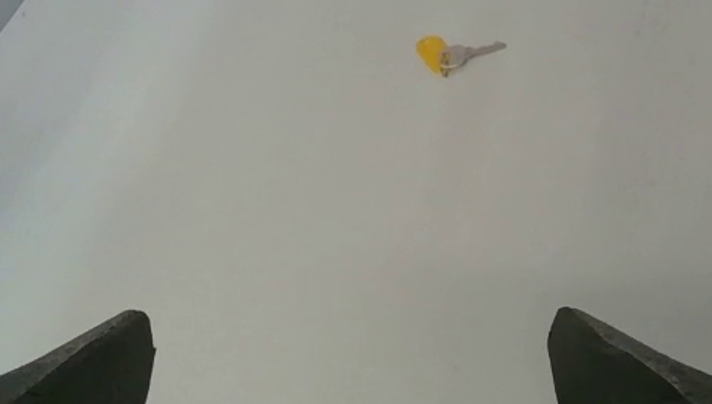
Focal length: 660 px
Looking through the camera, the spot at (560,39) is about 50.6 cm away.
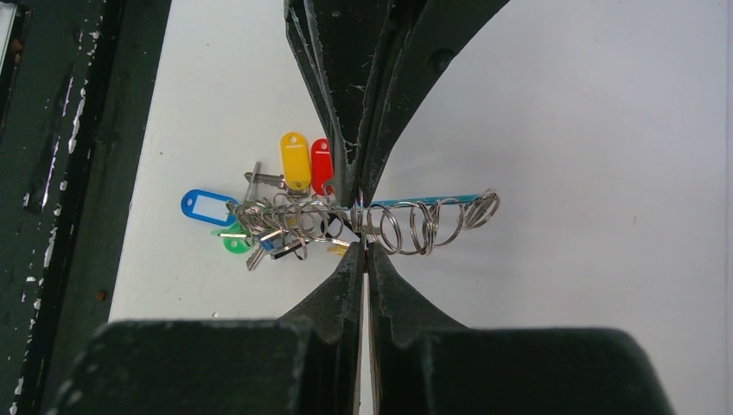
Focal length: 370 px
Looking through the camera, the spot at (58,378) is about 25.6 cm away.
